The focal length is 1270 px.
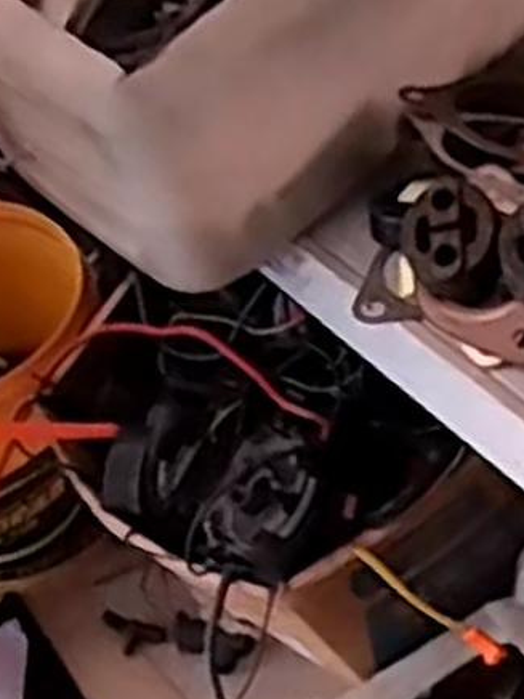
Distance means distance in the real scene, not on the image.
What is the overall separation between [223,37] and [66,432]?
0.412 metres

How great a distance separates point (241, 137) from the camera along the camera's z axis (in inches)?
26.78

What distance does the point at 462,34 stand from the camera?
750 mm

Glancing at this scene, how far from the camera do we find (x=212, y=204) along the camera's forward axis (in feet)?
2.293

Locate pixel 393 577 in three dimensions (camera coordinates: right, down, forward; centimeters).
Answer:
(8.9, 15.4, 84.9)

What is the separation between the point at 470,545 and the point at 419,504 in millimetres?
92

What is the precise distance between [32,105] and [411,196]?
0.712 ft

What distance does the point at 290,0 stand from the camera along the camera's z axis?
2.203ft

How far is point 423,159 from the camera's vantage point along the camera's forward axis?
2.263ft

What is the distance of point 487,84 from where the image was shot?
29.48 inches

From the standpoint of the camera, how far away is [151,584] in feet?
3.703

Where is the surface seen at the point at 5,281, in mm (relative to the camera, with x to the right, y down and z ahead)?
(-245, -63, 1262)

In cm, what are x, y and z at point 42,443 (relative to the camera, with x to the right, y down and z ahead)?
(-16.9, 7.4, 100.0)

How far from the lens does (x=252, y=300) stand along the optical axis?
872 mm

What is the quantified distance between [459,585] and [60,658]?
379 millimetres

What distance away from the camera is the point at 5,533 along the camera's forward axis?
1.080 metres
